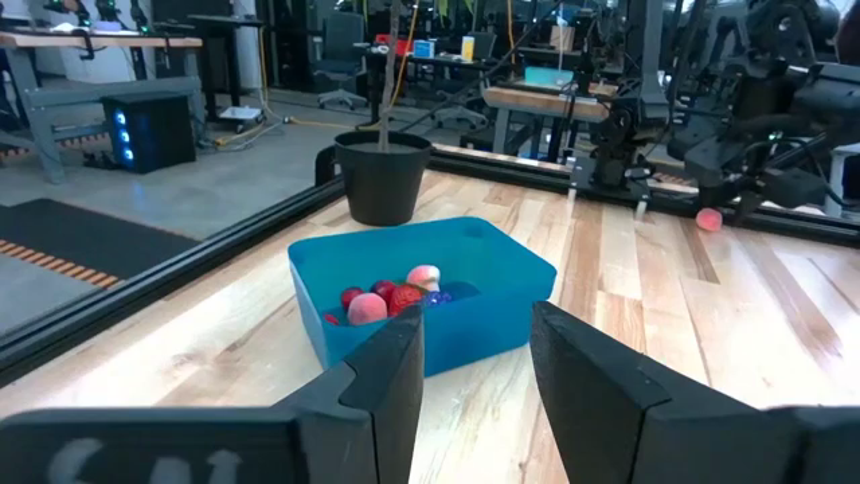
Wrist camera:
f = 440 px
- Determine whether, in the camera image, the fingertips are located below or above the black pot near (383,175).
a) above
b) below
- b)
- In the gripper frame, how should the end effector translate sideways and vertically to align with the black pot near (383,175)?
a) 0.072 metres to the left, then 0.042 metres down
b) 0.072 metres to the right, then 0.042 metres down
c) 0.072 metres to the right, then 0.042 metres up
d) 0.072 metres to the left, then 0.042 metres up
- a)
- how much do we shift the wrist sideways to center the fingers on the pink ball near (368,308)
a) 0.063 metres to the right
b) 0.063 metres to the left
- b)
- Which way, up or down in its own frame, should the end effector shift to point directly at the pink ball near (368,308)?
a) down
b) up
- a)
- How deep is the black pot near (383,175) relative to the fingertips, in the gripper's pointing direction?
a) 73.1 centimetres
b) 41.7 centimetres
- b)
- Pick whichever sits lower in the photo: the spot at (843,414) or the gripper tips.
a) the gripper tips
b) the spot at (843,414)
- b)
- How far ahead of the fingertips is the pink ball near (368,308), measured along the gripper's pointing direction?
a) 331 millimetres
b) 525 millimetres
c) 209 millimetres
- c)
